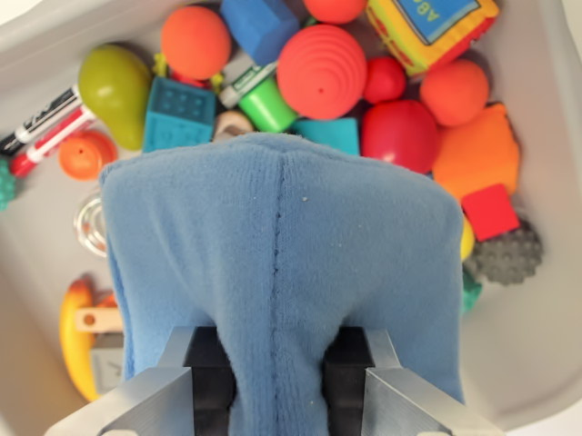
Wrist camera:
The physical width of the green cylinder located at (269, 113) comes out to 4.8 cm.
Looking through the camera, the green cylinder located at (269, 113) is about 43.1 cm away.
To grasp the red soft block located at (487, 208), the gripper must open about 4.2 cm.
